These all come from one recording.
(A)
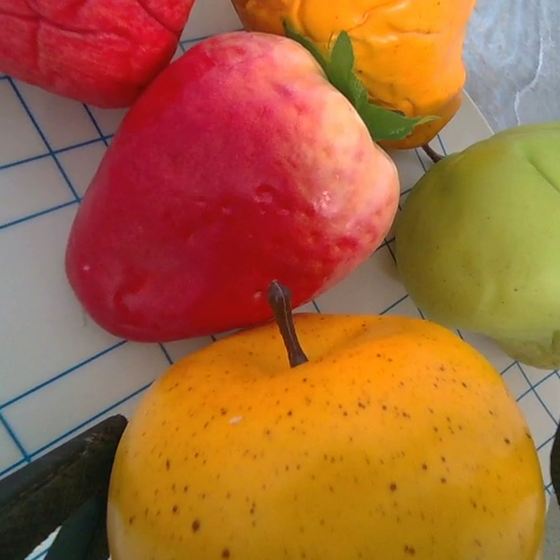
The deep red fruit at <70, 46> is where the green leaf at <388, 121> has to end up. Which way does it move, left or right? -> left
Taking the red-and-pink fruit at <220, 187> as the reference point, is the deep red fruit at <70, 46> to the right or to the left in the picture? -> left
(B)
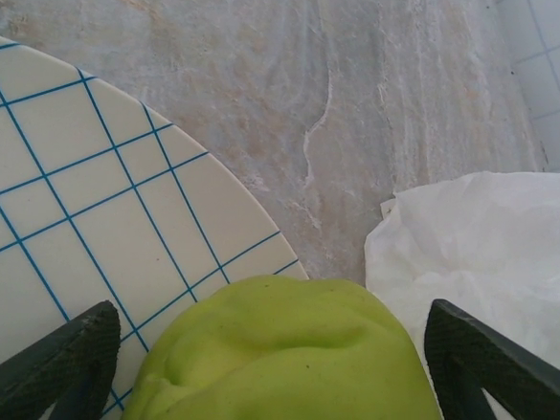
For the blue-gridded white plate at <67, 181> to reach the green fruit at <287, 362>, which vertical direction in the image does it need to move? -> down
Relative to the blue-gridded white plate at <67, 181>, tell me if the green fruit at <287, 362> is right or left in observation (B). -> right
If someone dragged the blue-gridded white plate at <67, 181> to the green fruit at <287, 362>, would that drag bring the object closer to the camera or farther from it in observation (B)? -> closer
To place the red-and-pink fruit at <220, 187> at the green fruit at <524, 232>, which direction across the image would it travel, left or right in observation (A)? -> right
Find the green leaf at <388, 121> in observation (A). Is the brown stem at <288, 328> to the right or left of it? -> left
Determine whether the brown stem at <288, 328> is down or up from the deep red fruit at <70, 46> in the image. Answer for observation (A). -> down
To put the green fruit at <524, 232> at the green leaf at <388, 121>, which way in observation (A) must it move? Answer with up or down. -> up
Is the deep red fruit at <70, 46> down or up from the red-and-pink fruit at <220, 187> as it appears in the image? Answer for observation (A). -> up
